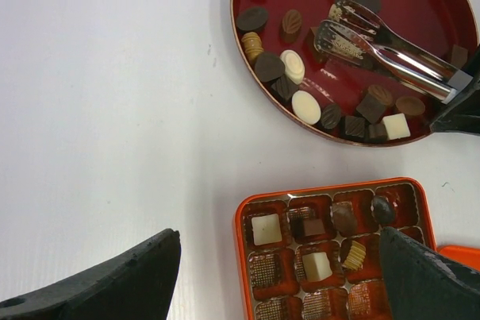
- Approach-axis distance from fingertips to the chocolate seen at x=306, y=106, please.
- Still 21.9 cm.
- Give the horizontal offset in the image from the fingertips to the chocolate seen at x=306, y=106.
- For the chocolate seen at x=306, y=106: 2.8 cm to the right.
